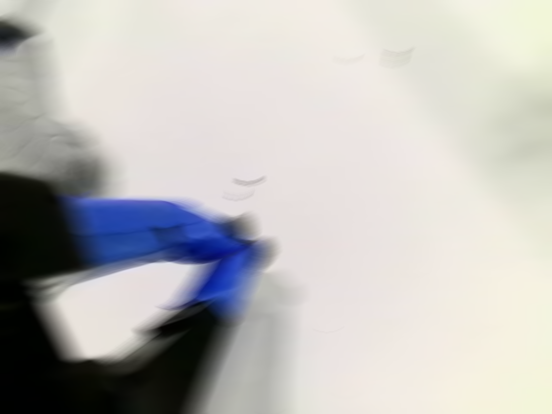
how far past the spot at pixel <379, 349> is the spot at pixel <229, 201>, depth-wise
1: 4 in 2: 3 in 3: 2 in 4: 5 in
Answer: 3
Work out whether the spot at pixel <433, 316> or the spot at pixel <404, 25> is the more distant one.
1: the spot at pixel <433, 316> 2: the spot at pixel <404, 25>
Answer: 2
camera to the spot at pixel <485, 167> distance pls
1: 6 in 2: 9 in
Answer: 1
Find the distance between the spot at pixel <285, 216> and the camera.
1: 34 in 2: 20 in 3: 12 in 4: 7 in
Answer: 4
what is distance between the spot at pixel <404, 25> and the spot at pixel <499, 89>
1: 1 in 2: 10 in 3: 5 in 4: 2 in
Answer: 4
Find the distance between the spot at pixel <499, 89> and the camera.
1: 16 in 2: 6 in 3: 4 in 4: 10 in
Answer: 2
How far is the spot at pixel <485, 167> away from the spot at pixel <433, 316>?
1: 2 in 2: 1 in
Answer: 1
